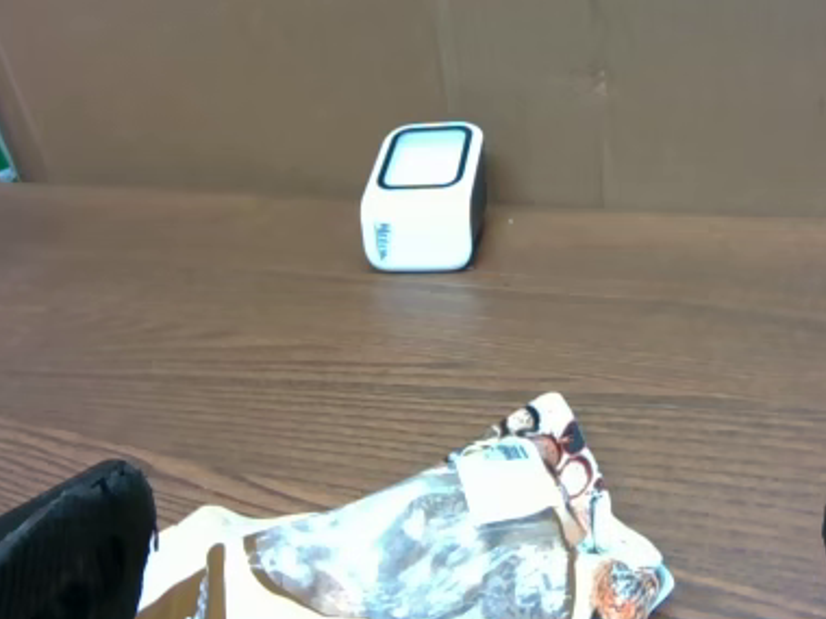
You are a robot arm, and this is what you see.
What lateral offset separates the white printed label from the gripper's fingertips? Answer: 0.5cm to the right
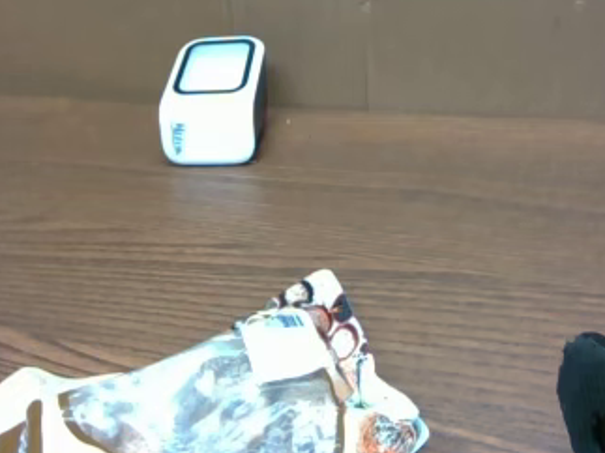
What lateral offset separates the white printed label from the gripper's fingertips? Answer: 0.5cm to the right
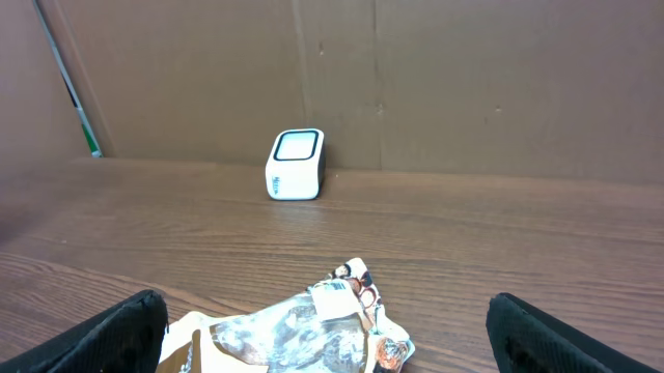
What lateral offset separates the white printed label from the gripper's fingertips? Answer: 0.5cm to the right
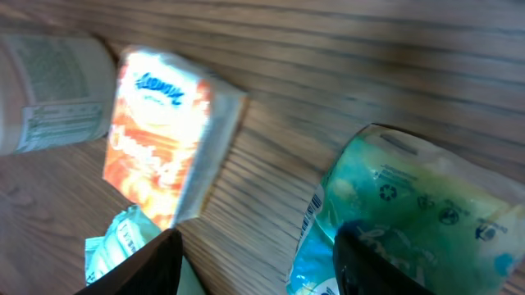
What lateral offset separates the teal packet @ x=431, y=209 from the gripper's fingertips? Answer: 5.0cm to the right
